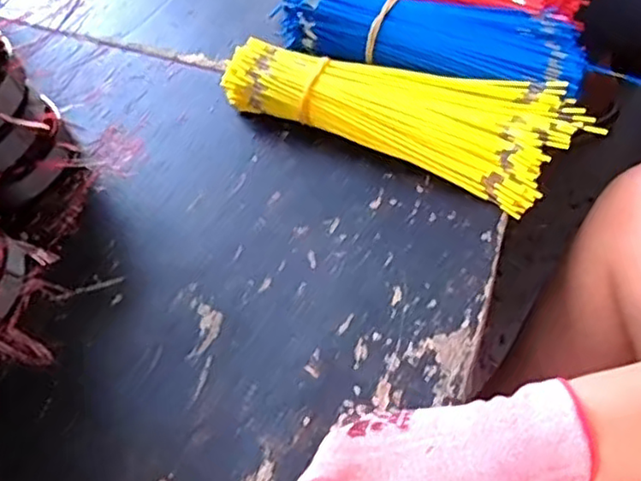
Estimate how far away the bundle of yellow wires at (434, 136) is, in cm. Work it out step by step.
Edge pixels: (245, 42), (549, 158)
Actual size ≈ 24.1 cm
Size in the image = √((549 - 245)² + (158 - 42)²) = 325 px
Focal length ≈ 660 px
Depth = focal length × actual size / size in the image = 660 × 24.1 / 325 = 48.9 cm
